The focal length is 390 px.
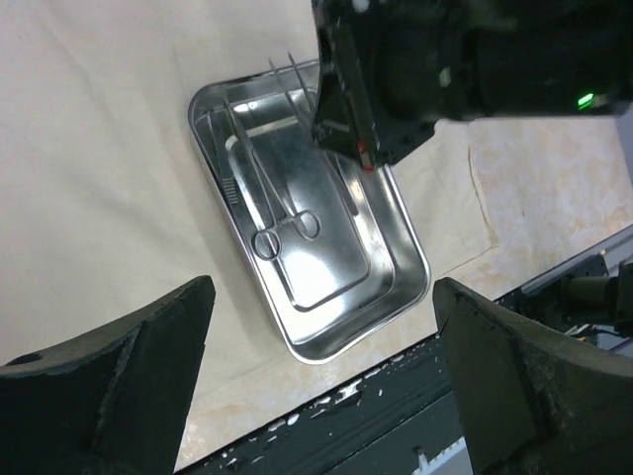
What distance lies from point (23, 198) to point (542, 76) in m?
0.322

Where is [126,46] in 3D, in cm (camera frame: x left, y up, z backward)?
(15.8, 15.6, -31.0)

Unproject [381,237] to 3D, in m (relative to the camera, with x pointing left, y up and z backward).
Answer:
(-0.062, 0.001, -0.401)

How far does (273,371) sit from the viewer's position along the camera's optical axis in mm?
340

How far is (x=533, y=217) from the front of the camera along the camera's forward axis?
51.6 cm

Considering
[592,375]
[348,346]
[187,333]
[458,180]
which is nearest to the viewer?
[592,375]

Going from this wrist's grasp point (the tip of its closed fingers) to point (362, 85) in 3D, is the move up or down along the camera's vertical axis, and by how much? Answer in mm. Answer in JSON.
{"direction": "up", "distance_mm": 98}

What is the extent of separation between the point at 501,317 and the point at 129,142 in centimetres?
30.1

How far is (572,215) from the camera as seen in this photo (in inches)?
21.85

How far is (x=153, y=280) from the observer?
303mm

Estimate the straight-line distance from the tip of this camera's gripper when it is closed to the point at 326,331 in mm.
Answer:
226

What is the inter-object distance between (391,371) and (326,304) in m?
0.104

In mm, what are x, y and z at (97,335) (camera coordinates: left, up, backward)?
(53, -23, -90)

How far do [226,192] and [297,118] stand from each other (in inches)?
4.03

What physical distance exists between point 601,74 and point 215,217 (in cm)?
27.5

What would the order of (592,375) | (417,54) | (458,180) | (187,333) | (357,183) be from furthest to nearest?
(458,180)
(357,183)
(417,54)
(187,333)
(592,375)

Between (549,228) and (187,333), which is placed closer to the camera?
(187,333)

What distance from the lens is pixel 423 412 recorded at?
15.88 inches

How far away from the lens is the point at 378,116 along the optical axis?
210 mm

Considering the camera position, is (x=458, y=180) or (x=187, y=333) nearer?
(x=187, y=333)

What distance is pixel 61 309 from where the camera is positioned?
0.901ft

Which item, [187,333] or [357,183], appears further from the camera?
[357,183]

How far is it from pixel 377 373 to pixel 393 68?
29.7 cm

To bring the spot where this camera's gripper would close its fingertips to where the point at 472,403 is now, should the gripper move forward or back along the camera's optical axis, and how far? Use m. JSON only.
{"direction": "back", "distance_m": 0.038}

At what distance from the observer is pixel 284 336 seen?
11.94 inches

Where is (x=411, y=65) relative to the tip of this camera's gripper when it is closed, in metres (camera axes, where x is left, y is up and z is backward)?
(-0.042, 0.101, -0.033)

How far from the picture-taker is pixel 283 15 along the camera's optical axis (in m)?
0.375
